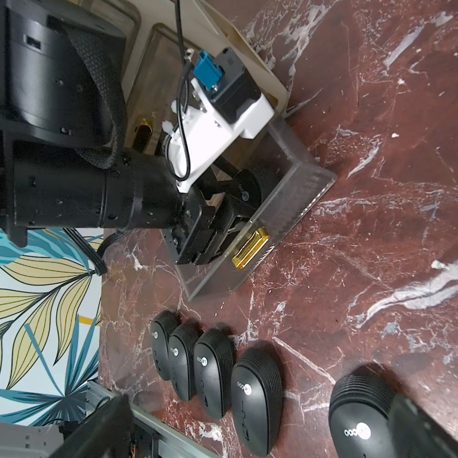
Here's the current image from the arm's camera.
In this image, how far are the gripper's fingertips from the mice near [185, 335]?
The gap between the jaw tips and the mice near [185, 335] is about 0.314 m.
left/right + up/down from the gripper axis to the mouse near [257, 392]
Aligning the claw with the mouse near [257, 392] in the end effector's frame takes 0.001 m to the left and 0.153 m down.
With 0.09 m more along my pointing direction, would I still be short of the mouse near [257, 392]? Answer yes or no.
yes
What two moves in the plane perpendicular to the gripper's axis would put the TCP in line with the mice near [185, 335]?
The in-plane displacement from the gripper axis to the mice near [185, 335] amounts to 0.101 m to the left and 0.184 m down.
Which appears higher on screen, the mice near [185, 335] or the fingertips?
The mice near [185, 335] is higher in the frame.
